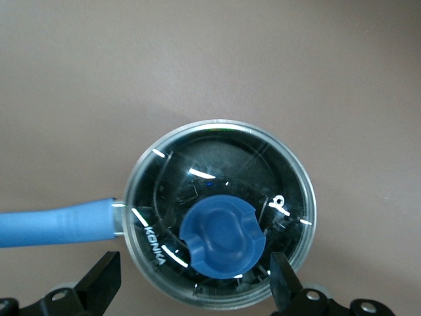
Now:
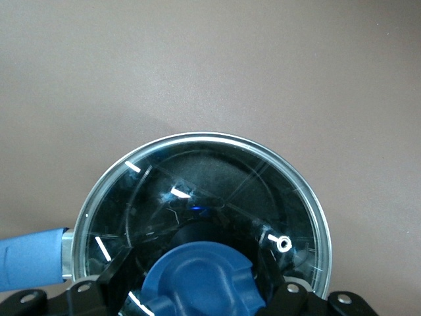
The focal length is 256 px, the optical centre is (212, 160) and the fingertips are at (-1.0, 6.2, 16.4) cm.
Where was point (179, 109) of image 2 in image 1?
[193, 103]
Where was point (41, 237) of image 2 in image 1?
[98, 205]
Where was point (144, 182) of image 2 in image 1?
[168, 164]
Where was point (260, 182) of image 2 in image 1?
[261, 161]
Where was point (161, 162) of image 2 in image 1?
[180, 147]
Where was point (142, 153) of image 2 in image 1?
[167, 140]
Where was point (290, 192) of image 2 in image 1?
[286, 168]
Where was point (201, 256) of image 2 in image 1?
[219, 206]
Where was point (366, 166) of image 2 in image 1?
[349, 145]
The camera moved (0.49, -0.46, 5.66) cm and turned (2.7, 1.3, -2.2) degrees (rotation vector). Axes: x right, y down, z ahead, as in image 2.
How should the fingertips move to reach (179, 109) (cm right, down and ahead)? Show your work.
In image 1: (193, 103)
Lens distortion: small
Corrected for the turn = (193, 103) rotated by (-2.7, -1.3, 2.2) degrees = (189, 115)
Disparity in x = 189 - 179 = 10 px
Pixels from centre = 189 - 212 = -23 px
Depth = (focal length * move right - pixels from centre * move ahead) / disparity = (256 * 0.49 - (-23) * 5.66) / 10 = (125.44 - (-130.18)) / 10 = 255.62 / 10 = 25.6 cm
Right of the camera = (x - centre x) * depth / focal length = (179 - 212) * 25.6 / 256 = -3.3 cm
Down from the camera = (y - centre y) * depth / focal length = (109 - 160) * 25.6 / 256 = -5.1 cm
From the fingertips = (right, down, depth) - fingertips = (-3.3, -5.1, 25.6) - (-1.0, 6.2, 16.4) = (-2.3, -11.3, 9.2) cm
Is that point where the fingertips would close? no
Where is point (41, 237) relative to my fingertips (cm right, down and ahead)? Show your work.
In image 1: (98, 205)
Lens distortion: small
Corrected for the turn = (98, 205) rotated by (-2.7, -1.3, 2.2) degrees = (88, 213)
Disparity in x = 88 - 41 = 47 px
Pixels from centre = 88 - 212 = -124 px
Depth = (focal length * move right - pixels from centre * move ahead) / disparity = (256 * 0.49 - (-124) * 5.66) / 47 = (125.44 - (-701.84)) / 47 = 827.28 / 47 = 17.6 cm
Right of the camera: about -11.9 cm
Down from the camera: about 5.4 cm
From the fingertips = (right, down, depth) - fingertips = (-11.9, 5.4, 17.6) - (-1.0, 6.2, 16.4) = (-10.9, -0.8, 1.2) cm
Is that point where the fingertips would close? no
